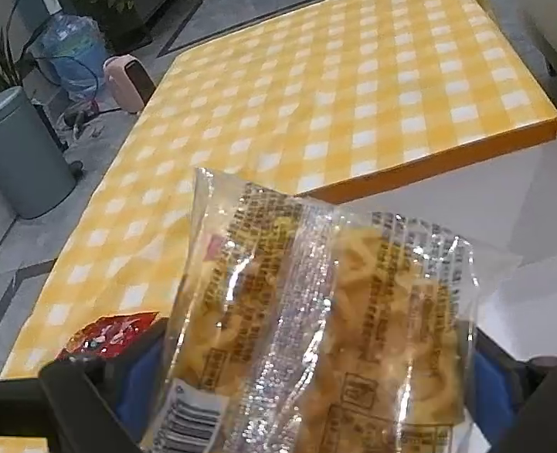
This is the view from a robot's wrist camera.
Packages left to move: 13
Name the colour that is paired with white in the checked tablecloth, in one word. Yellow
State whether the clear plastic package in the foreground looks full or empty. The clear plastic package looks full.
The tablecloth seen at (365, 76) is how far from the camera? 29.0 inches
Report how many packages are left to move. 13 packages
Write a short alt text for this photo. A gripper holds a clear plastic package of food beside a table with a checked cloth.
